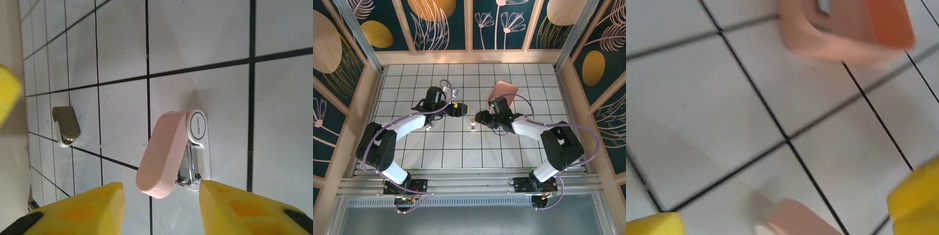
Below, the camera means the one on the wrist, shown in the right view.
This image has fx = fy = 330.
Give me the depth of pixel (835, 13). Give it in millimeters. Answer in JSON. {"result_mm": 326}
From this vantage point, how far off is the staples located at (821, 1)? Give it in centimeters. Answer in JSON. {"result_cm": 31.8}
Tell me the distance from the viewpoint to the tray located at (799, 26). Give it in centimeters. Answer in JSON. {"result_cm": 25.5}
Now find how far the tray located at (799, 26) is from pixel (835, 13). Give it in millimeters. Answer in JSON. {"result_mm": 88}
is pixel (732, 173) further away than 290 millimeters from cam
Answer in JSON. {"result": false}
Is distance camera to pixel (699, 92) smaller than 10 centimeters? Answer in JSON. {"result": false}
